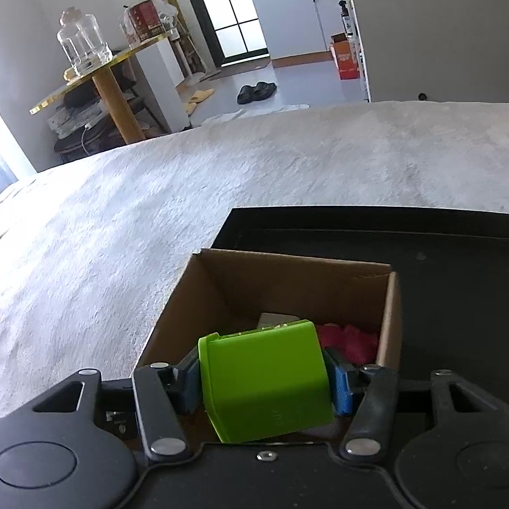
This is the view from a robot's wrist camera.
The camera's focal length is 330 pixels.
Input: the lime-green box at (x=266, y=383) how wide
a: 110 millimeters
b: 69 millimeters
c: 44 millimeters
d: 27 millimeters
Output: c: 44 millimeters
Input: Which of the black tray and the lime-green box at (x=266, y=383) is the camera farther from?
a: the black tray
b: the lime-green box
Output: a: the black tray
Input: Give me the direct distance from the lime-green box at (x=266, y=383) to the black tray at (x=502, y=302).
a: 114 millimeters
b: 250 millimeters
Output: b: 250 millimeters
